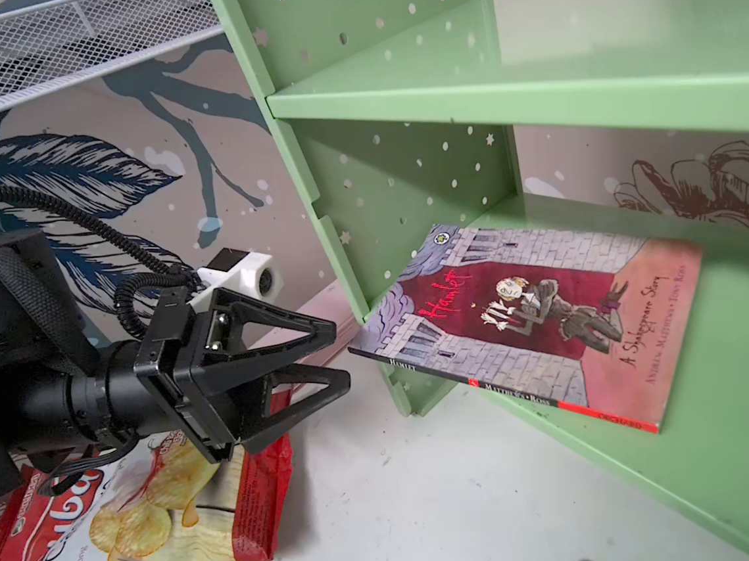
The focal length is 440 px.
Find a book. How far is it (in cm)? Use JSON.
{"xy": [546, 316], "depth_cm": 27.0}
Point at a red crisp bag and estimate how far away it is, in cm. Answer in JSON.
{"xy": [160, 521], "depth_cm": 34.2}
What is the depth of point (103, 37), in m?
0.42
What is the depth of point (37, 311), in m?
0.24
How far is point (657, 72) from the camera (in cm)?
10.6
